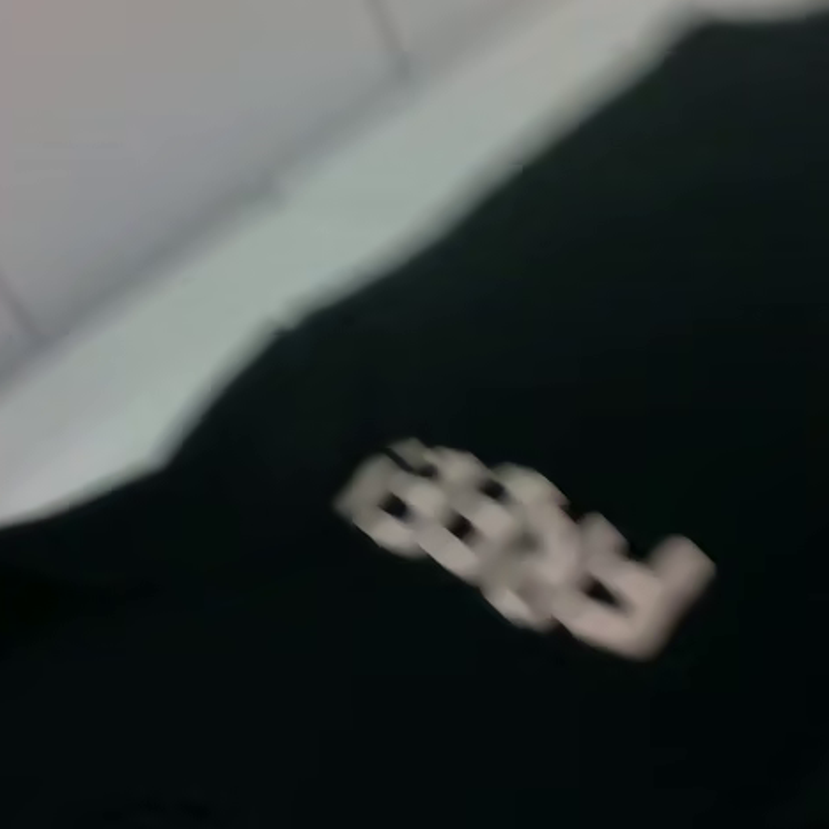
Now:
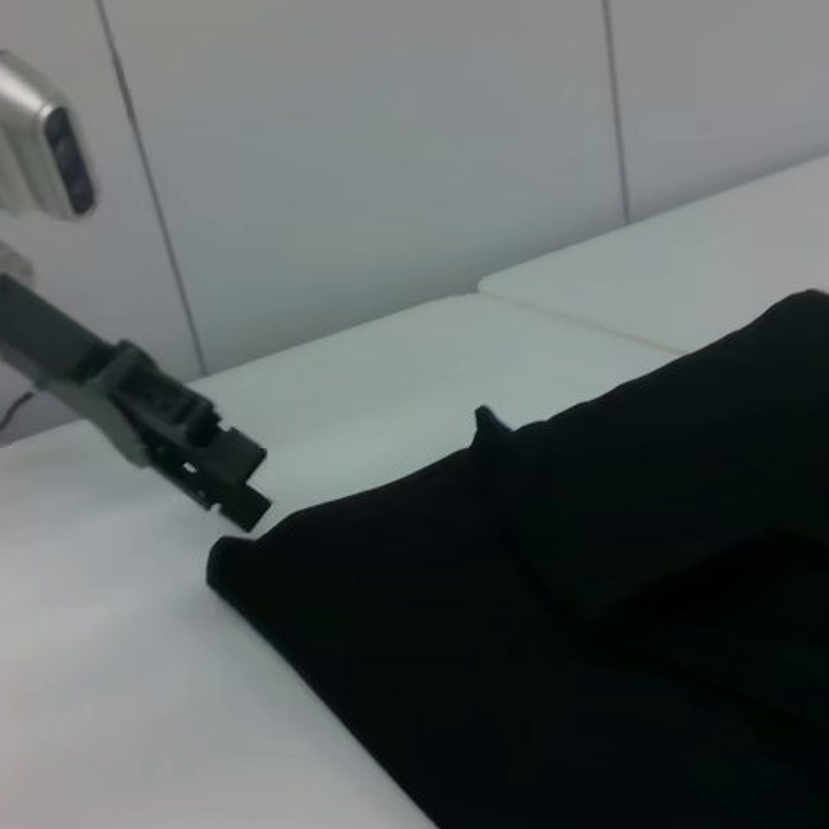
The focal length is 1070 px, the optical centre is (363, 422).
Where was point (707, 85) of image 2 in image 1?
out of view
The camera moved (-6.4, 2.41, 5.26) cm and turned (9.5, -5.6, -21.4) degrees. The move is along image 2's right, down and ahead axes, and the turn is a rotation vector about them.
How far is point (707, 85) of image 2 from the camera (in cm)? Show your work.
In image 1: out of view, so can't triangulate
Depth ≈ 92.8 cm
